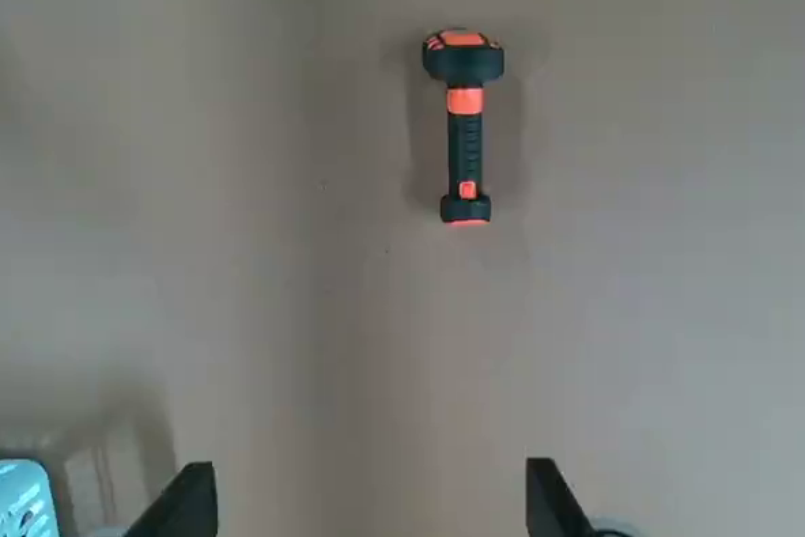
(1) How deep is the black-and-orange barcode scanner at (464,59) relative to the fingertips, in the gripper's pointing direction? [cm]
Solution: 32.3 cm
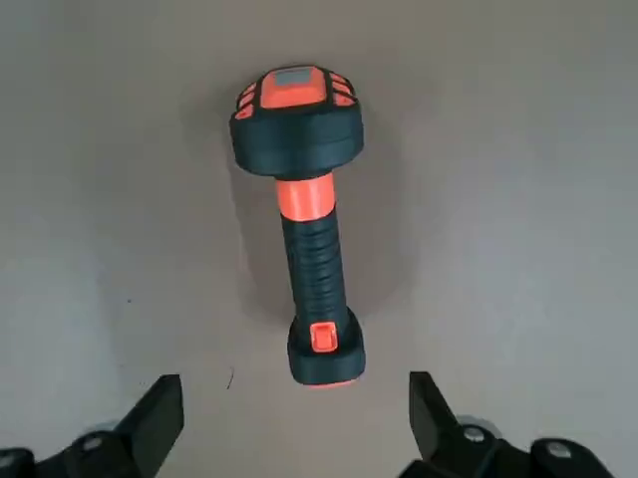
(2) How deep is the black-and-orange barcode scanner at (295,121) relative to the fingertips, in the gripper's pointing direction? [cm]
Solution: 3.9 cm
